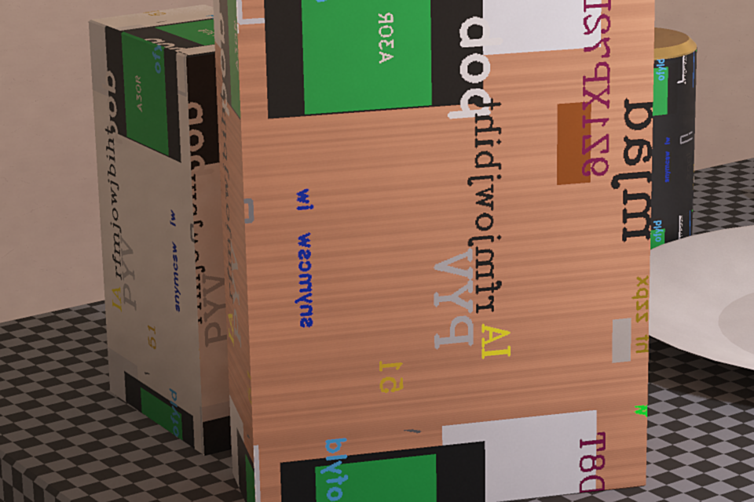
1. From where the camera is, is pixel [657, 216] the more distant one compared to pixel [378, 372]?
yes
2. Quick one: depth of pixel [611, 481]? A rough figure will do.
904 millimeters
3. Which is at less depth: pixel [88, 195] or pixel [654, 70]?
pixel [654, 70]
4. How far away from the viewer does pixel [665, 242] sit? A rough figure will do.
1167 millimeters
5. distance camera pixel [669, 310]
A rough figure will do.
1083 millimeters
